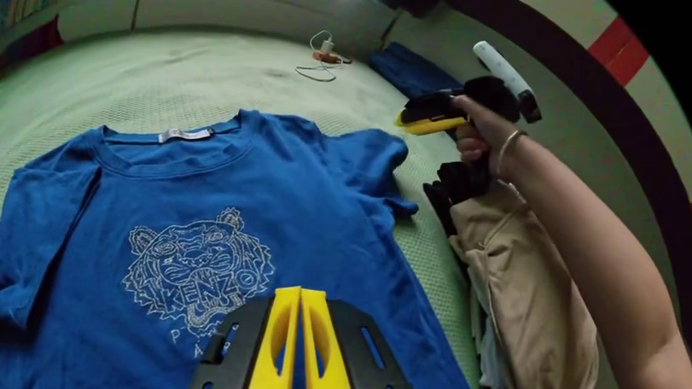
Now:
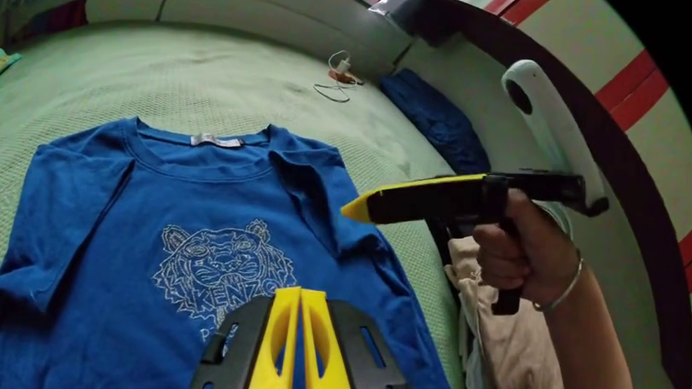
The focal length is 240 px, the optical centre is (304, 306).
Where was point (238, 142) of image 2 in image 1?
[208, 133]
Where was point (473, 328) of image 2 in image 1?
[486, 306]
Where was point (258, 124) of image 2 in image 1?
[232, 112]
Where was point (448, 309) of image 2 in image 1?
[456, 286]
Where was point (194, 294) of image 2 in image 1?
[163, 294]
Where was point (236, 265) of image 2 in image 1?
[207, 259]
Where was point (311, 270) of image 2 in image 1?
[291, 255]
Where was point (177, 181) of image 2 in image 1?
[145, 181]
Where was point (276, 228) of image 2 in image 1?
[250, 214]
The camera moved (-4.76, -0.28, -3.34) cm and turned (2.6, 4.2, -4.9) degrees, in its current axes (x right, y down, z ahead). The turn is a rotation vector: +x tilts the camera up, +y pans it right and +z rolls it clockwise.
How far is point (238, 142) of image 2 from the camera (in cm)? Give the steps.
In image 1: (208, 133)
Lens distortion: too large to triangulate
Depth by eye ≈ 38.4 cm
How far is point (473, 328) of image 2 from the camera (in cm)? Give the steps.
In image 1: (486, 306)
Lens distortion: too large to triangulate
Depth by eye ≈ 41.2 cm
